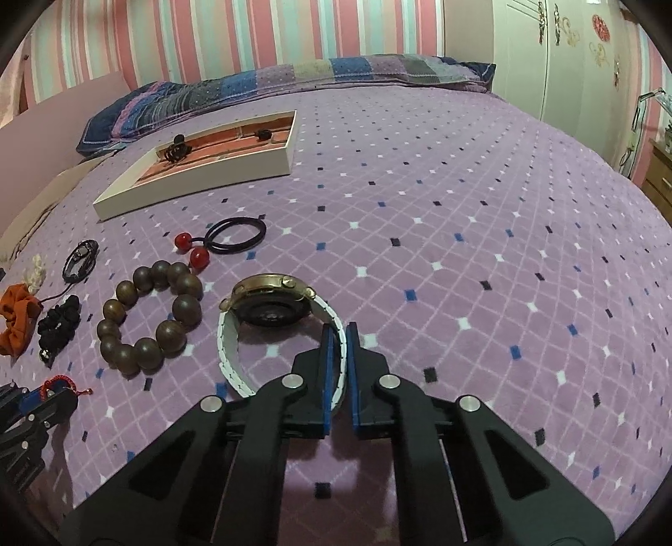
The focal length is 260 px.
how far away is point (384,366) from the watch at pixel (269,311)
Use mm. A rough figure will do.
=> 68 mm.
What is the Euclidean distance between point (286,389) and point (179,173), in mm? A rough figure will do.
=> 302 mm.
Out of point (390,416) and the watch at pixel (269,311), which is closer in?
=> Point (390,416).
